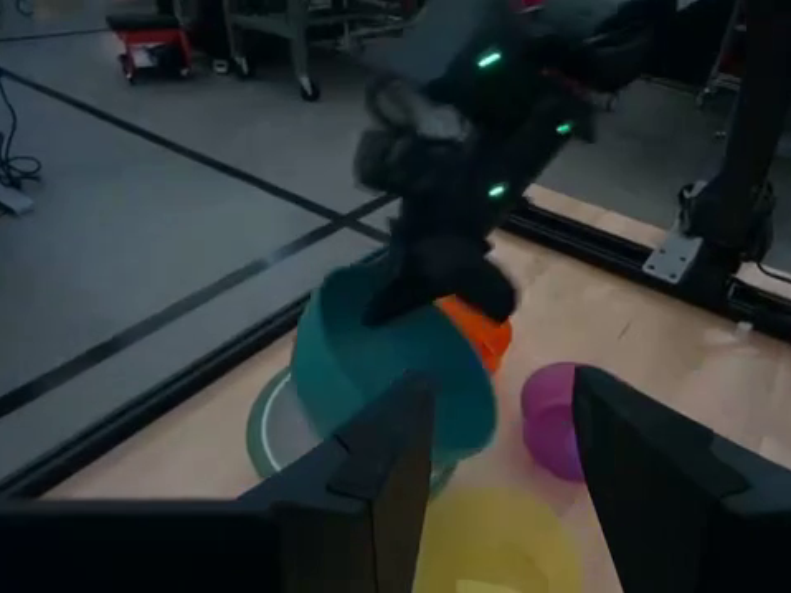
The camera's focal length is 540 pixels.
Q1. 0.36 m forward along the gripper axis — would that still leave it short of the yellow bowl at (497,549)?
A1. no

